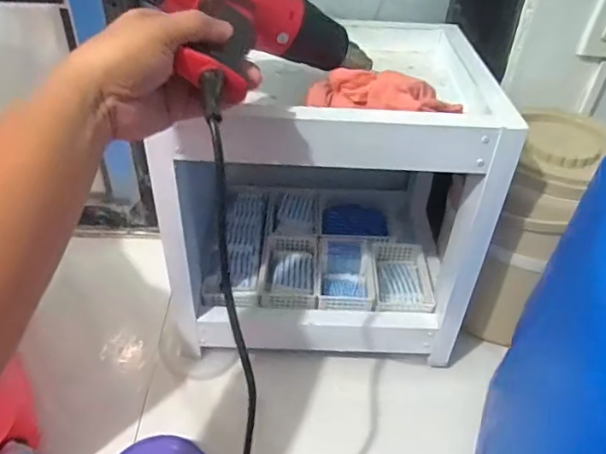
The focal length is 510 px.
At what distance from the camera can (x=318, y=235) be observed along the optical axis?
75.3cm

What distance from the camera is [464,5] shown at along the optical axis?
2.239 ft

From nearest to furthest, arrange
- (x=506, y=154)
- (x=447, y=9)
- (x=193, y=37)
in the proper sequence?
(x=193, y=37) < (x=506, y=154) < (x=447, y=9)

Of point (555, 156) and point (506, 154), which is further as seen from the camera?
point (555, 156)

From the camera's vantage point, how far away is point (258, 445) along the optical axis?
23.40 inches

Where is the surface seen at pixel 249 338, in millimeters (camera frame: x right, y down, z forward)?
(-69, 143, 649)

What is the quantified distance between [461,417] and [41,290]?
51.0cm

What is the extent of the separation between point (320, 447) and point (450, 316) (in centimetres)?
22.2

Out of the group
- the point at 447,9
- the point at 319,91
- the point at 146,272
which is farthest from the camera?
the point at 146,272

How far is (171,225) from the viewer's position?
53.8cm

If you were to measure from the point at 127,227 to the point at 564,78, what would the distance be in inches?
28.22

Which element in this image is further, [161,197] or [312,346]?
[312,346]

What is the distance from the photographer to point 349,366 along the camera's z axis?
69.0cm

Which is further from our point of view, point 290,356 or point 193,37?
point 290,356

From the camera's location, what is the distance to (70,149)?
12.64 inches

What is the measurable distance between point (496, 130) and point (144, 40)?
0.31 m

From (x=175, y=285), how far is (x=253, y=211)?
0.23 m

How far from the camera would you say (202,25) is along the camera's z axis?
36.9 cm

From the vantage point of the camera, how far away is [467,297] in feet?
1.95

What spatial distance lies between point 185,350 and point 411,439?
0.30m

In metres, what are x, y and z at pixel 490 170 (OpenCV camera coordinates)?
(0.180, -0.054, 0.486)

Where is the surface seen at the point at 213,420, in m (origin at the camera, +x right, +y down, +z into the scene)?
(-0.108, 0.233, 0.610)

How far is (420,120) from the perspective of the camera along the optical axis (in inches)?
18.44
